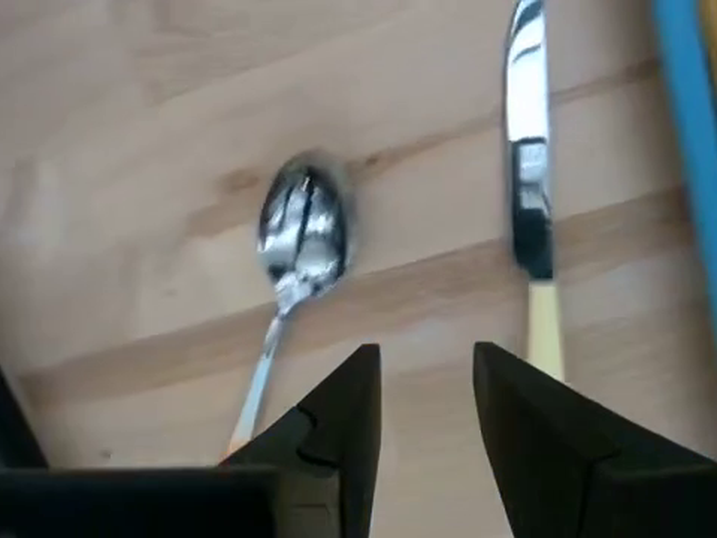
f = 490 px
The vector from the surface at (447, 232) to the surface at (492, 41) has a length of 3 inches.
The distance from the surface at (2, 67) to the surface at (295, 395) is 8 inches.
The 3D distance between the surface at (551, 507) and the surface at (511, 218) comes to 6 inches.
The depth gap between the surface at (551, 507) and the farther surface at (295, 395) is 7 inches.
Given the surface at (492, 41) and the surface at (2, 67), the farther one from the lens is the surface at (2, 67).
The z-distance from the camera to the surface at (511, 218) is 8 inches.
